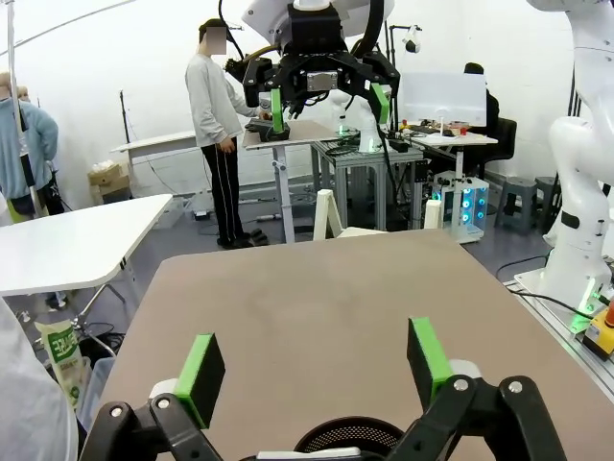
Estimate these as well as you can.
1. Depth to pixel (286, 193), please.
[A] 2.30 m [B] 3.34 m
[A]
2. Looking at this photo, what's the depth of pixel (356, 205)?
[A] 10.25 m [B] 5.42 m [C] 2.86 m
[C]
3. From where the camera stands, is pixel (301, 183) or pixel (358, 198) closer?
[A] pixel (301, 183) [B] pixel (358, 198)
[B]
4. what is distance of pixel (147, 16) to the camera
[A] 1.74 m [B] 0.99 m [C] 5.33 m [D] 3.04 m
[D]
